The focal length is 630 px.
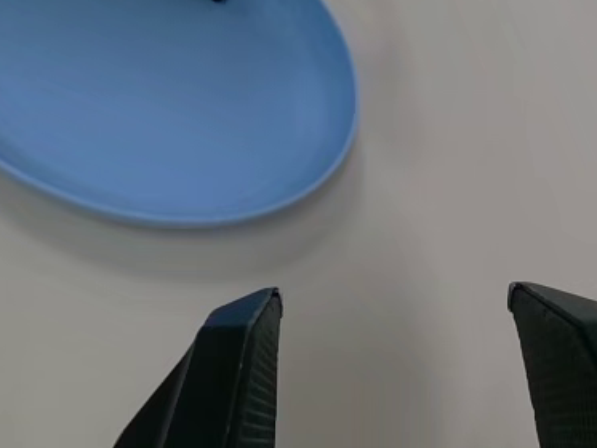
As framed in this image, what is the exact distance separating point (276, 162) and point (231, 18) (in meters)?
0.08

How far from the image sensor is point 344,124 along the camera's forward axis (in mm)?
281

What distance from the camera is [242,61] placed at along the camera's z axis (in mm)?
292

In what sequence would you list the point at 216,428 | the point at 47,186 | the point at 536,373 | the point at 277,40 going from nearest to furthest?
the point at 216,428, the point at 536,373, the point at 47,186, the point at 277,40

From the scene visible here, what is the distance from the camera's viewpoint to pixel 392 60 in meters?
0.34

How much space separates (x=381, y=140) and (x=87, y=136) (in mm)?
131

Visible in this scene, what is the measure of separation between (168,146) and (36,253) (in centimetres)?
7.0

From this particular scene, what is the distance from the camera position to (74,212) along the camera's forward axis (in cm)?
21.8

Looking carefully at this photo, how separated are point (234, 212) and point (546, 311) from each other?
173mm

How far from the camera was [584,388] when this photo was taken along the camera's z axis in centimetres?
7.1

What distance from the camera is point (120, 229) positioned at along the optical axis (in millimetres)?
224

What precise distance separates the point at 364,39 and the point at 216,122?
0.356ft

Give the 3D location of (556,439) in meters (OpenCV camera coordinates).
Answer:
(0.034, 0.029, 0.081)

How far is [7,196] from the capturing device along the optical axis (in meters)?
0.21

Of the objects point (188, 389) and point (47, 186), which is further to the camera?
point (47, 186)

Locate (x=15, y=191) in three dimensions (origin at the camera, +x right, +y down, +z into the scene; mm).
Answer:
(-93, -11, 213)

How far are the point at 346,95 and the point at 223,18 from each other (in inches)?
2.72

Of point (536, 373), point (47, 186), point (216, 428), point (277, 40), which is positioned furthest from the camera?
point (277, 40)

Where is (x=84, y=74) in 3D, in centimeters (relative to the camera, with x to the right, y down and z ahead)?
(-8.3, -5.8, 25.4)

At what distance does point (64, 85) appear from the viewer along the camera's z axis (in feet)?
0.81

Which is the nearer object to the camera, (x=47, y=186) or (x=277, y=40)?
(x=47, y=186)

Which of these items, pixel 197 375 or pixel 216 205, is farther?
pixel 216 205

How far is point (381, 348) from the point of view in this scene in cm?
24.1
